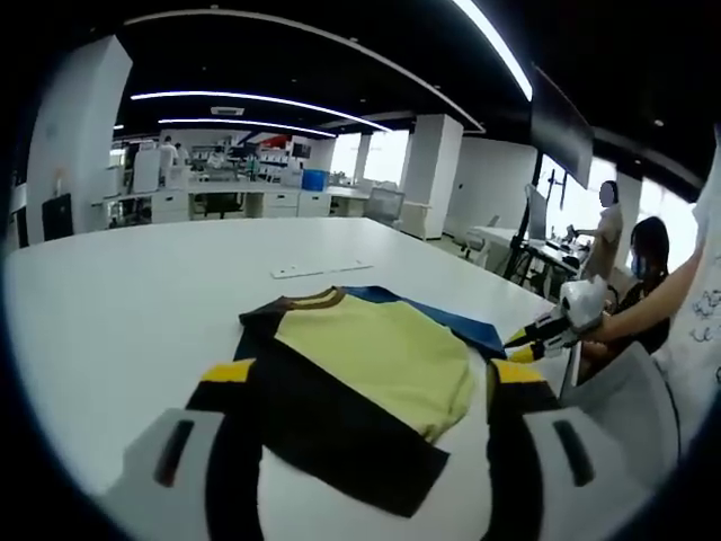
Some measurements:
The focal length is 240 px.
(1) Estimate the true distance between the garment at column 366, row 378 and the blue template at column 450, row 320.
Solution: Roughly 232 mm
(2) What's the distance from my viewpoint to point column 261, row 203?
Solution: Roughly 2240 mm
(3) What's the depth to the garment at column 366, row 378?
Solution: Roughly 288 mm
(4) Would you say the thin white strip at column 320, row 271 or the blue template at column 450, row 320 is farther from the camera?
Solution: The thin white strip
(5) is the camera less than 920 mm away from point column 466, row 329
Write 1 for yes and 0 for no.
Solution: 1
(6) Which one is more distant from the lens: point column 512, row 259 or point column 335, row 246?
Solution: Point column 512, row 259
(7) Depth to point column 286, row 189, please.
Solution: Roughly 2436 mm
